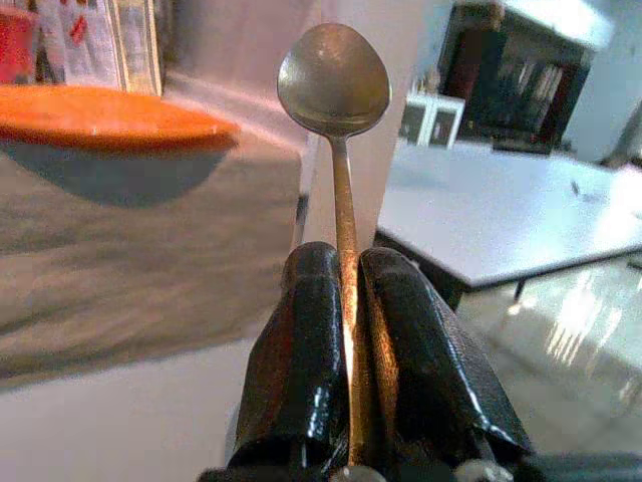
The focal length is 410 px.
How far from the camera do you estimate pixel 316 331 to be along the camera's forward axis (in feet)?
0.209

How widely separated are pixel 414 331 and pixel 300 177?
30.6cm

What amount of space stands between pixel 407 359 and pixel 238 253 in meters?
0.310

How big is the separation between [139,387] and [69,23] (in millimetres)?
470

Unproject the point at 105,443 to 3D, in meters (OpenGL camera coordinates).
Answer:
(-0.202, -0.196, -0.381)

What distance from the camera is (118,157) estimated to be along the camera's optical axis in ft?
0.887

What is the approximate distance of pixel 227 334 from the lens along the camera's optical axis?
15.67 inches

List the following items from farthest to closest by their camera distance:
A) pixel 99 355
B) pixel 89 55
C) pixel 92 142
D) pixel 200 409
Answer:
pixel 89 55, pixel 200 409, pixel 99 355, pixel 92 142

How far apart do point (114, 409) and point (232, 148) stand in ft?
0.859

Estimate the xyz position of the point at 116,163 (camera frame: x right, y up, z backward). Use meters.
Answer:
(-0.137, 0.048, -0.271)

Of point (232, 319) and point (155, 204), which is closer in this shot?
point (155, 204)

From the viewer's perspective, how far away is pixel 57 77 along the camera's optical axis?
1.868 feet

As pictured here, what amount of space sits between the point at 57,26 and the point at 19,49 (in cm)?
8.7

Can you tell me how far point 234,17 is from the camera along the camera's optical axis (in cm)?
49.6

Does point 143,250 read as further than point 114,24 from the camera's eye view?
No

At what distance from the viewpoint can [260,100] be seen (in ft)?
1.446

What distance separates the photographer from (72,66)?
55.6 centimetres

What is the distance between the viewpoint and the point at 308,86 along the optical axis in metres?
0.141

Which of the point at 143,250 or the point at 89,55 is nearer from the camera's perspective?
the point at 143,250

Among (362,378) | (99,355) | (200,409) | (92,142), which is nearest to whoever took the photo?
(362,378)

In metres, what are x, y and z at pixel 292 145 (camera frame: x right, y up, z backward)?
(-0.025, 0.080, -0.361)

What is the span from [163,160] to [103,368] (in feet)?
0.624

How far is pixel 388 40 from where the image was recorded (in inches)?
14.09
